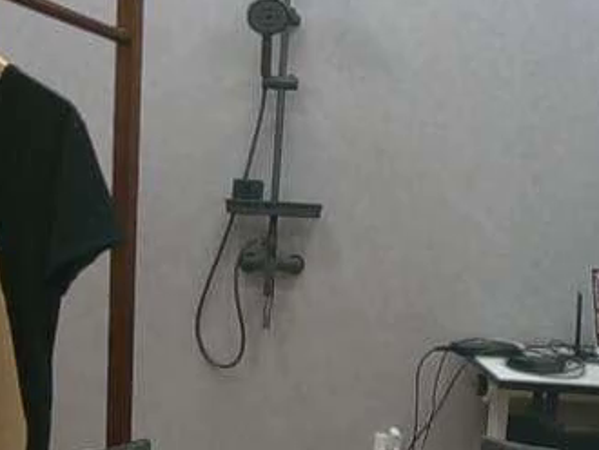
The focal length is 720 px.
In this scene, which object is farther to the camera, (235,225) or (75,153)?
(235,225)

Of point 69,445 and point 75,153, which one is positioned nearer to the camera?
point 75,153

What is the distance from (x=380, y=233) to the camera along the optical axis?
2227 millimetres

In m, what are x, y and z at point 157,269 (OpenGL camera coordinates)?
(-0.445, -0.142, -2.229)

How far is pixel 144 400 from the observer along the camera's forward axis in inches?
87.89

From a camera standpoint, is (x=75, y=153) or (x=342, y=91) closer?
(x=75, y=153)

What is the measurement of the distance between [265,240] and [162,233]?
33.0 cm

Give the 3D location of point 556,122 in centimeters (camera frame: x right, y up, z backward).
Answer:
(77.6, 30.6, -222.1)

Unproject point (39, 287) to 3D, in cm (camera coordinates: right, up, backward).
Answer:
(-34.5, -8.4, -93.7)

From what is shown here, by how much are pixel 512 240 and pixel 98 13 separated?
1.431 m

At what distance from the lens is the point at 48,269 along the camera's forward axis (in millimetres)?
925

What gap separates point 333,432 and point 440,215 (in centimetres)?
76.0

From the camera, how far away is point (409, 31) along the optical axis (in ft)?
7.284

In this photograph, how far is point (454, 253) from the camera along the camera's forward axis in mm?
2227

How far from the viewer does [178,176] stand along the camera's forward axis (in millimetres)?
2226

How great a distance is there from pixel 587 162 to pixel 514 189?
0.233 m

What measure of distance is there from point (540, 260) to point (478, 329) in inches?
11.15

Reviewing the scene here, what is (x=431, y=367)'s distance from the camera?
7.266 feet

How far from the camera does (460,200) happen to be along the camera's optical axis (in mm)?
2225

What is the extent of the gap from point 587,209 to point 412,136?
1.898 feet

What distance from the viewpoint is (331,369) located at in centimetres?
223.1
